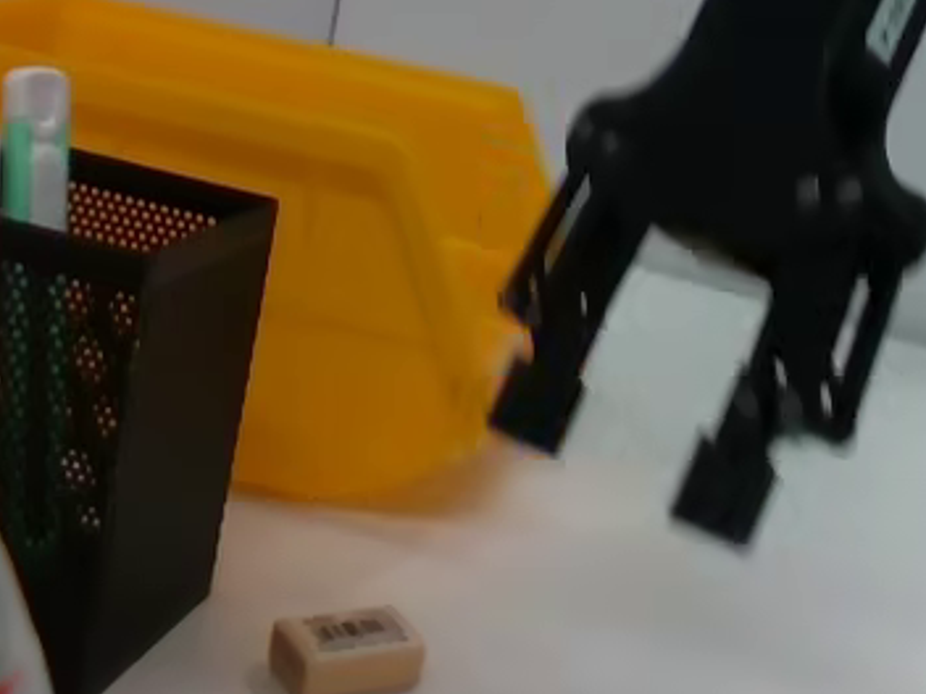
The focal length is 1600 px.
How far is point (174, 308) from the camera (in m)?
0.36
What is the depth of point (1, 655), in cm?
13.1
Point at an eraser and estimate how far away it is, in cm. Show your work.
Location: (348, 650)
Endpoints: (268, 665), (425, 646)
Apparent size = √((425 − 268)² + (665 − 646)²) = 158 px
Real size ≈ 3.8 cm
Depth = focal length × real size ÷ apparent size = 1600 × 3.8 ÷ 158 = 38.5 cm
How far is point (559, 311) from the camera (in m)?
0.38
